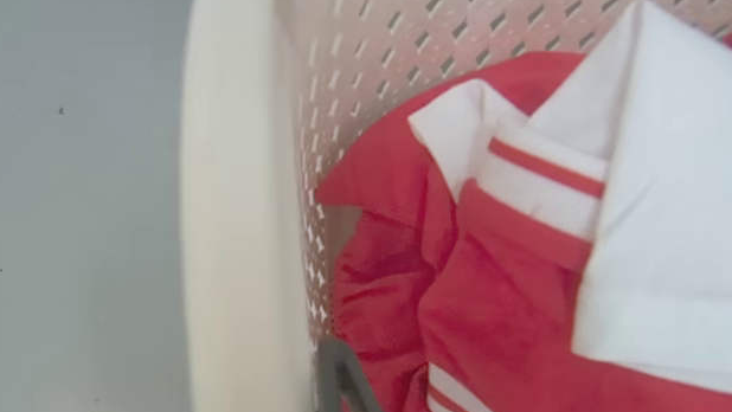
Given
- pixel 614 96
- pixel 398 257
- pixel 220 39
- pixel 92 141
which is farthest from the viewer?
pixel 92 141

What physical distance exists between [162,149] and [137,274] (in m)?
0.048

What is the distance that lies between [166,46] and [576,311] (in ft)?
0.570

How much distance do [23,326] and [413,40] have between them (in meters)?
0.167

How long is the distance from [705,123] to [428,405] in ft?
0.334

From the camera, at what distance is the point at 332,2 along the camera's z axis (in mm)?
142

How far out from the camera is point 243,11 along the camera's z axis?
6.5cm

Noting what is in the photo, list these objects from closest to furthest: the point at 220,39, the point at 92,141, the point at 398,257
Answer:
the point at 220,39
the point at 398,257
the point at 92,141

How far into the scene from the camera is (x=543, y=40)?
19.0cm

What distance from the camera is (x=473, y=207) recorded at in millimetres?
154

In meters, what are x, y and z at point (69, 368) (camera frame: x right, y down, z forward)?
(-0.109, 0.059, 0.197)

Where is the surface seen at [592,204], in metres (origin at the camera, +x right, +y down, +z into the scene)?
(0.050, 0.000, 0.137)

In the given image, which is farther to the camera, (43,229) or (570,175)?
(43,229)

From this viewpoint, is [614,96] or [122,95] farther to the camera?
[122,95]

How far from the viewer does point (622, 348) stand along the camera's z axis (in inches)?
5.10

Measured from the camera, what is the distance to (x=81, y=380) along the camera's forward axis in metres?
0.197

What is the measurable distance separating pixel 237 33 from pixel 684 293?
4.33 inches

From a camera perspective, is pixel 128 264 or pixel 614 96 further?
pixel 128 264

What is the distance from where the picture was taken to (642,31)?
137 millimetres

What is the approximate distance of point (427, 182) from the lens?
6.73 inches

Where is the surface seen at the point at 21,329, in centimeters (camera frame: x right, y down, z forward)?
(-12.7, 4.5, 19.8)

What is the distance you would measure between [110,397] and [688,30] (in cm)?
20.4

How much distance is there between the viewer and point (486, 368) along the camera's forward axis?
15.3 cm
